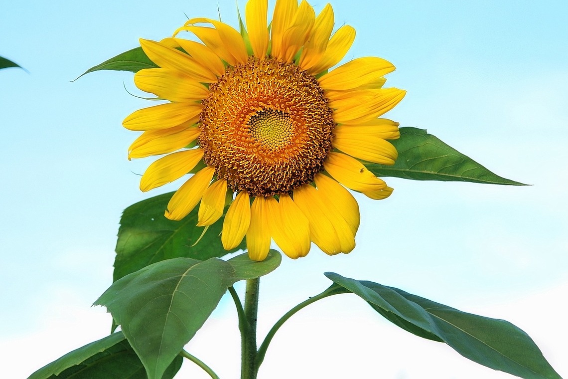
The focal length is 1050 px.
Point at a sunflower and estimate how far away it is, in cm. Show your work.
Pixel: (266, 126)
Edge pixels: (141, 42), (383, 198)
Size in pixels = √((383 - 141)² + (198 - 42)²) = 288 px
Physical size ≈ 16.9 cm
Distance from the camera = focal length × physical size / size in pixels = 1050 × 16.9 / 288 = 61.6 cm
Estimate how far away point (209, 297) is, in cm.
52.6
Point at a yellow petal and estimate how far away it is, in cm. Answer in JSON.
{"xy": [282, 14], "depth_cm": 60.4}
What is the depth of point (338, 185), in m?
0.621
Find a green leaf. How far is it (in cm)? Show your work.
Pixel: (434, 161)
Edge pixels: (366, 164), (525, 184)
Size in pixels = √((525 - 366)² + (184 - 164)²) = 160 px
Physical size ≈ 9.3 cm
Distance from the camera = focal length × physical size / size in pixels = 1050 × 9.3 / 160 = 61.0 cm
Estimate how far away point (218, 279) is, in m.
0.540
